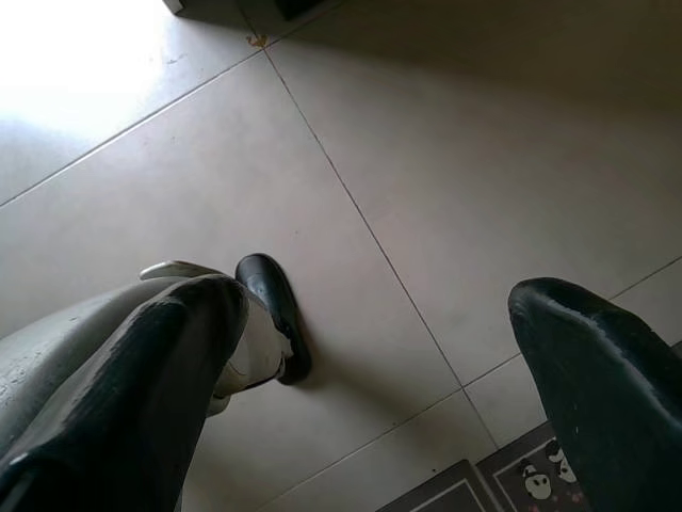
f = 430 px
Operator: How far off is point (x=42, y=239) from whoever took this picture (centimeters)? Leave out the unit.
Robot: 63.6
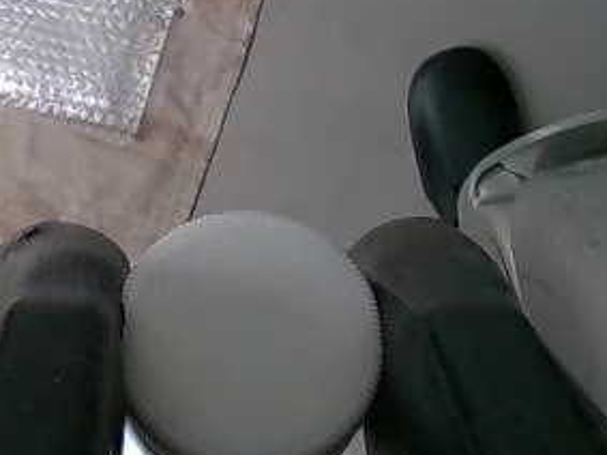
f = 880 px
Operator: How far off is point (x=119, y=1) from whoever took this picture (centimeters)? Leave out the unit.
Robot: 60.2
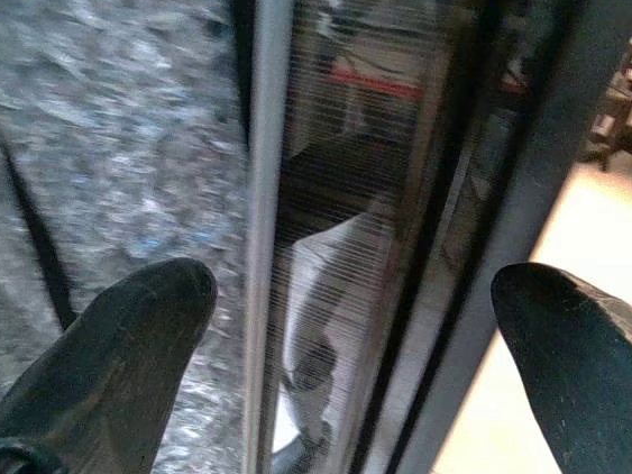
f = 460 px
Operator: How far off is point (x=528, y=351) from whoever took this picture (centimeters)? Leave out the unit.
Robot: 8.5
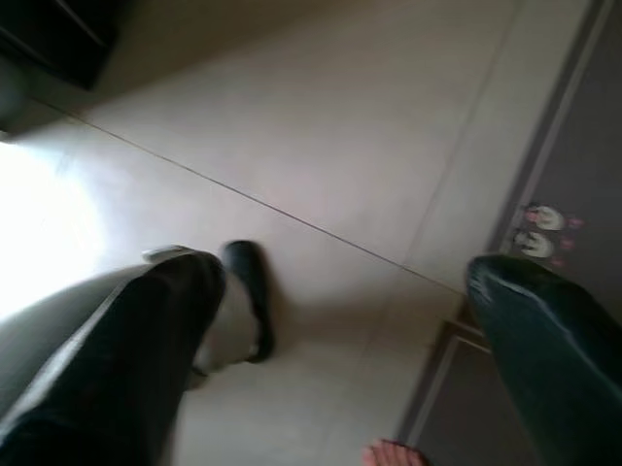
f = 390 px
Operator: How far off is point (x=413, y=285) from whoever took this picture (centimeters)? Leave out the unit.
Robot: 63.2
